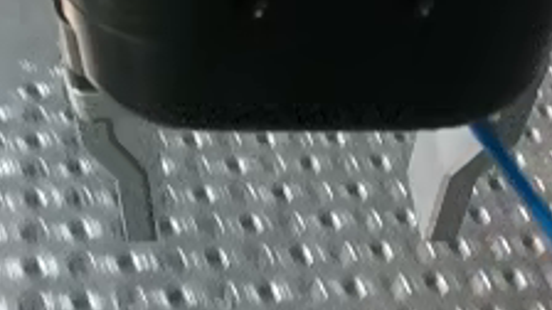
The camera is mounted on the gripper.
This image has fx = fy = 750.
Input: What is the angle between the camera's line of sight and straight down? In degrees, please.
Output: roughly 49 deg
